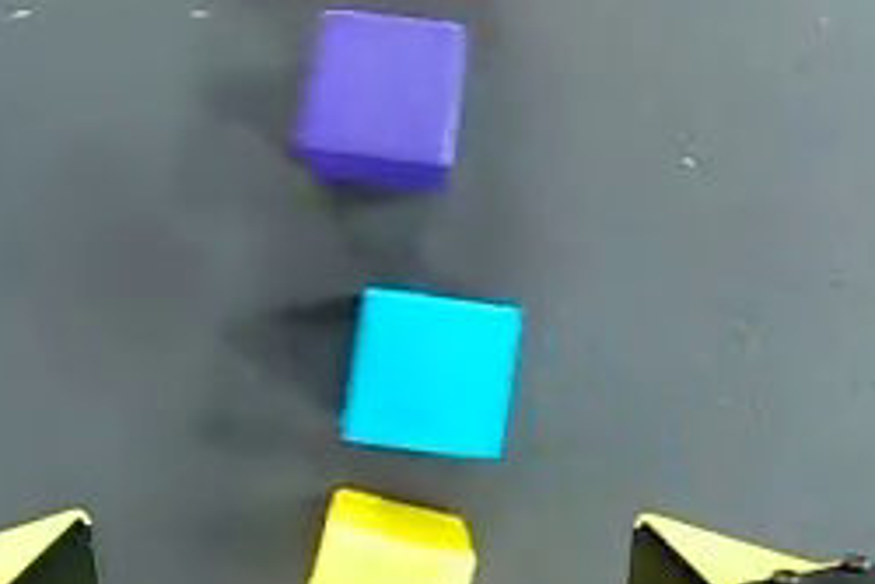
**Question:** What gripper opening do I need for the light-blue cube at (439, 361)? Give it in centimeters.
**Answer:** 3.1cm

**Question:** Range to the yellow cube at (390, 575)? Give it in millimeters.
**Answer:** 133mm

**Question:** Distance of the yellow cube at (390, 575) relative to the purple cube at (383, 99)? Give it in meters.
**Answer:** 0.093m

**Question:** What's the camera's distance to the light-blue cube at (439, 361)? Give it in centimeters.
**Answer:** 13.7cm

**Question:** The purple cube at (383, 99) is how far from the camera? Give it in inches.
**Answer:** 5.6in

